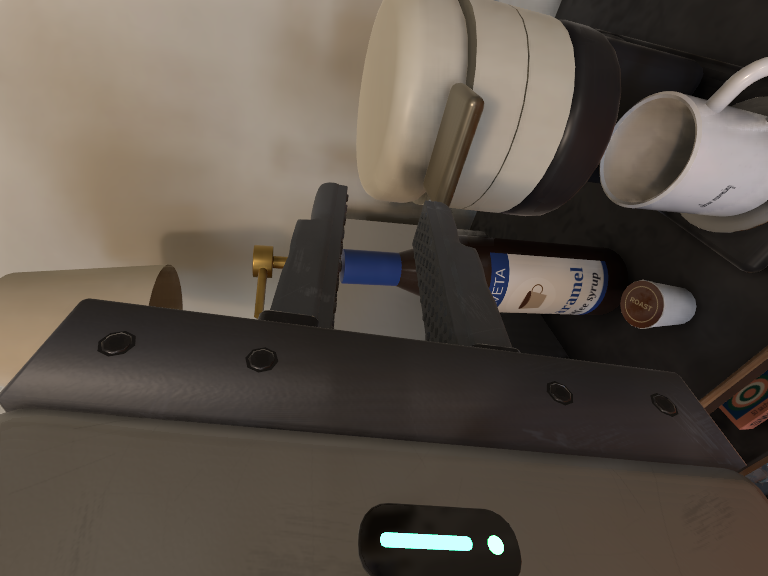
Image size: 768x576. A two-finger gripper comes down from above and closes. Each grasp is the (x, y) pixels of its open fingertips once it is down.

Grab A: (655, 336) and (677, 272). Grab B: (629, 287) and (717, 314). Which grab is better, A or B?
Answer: A

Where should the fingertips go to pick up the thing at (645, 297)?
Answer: [[665, 339], [667, 270]]

